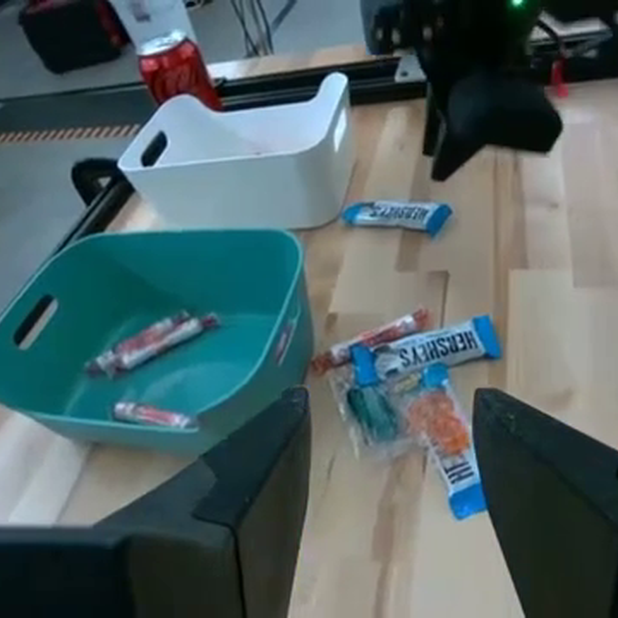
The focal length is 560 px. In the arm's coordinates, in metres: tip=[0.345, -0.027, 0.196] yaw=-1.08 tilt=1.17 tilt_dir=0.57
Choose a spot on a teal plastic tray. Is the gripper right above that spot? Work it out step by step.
Teal plastic tray: pixel (119, 280)
Going straight down, the gripper lands: below the picture
Error right in the picture ≈ -0.220 m
Error up in the picture ≈ 0.266 m
Picture right, in the arm's axes = (cos(yaw), sin(yaw)) = (cos(-1.08), sin(-1.08)) = (0.471, -0.882)
Picture up, in the arm's axes = (-sin(yaw), cos(yaw)) = (0.882, 0.471)
Move = error right · picture right + error up · picture up = -0.220 · (0.471, -0.882) + 0.266 · (0.882, 0.471) = (0.131, 0.319) m
Target = tip + move = (0.345, -0.027) + (0.131, 0.319) = (0.476, 0.292) m
Distance to move = √(0.131² + 0.319²) = 0.345 m
Lined up (within 0.02 m)? 0.345 ≥ 0.02, so no
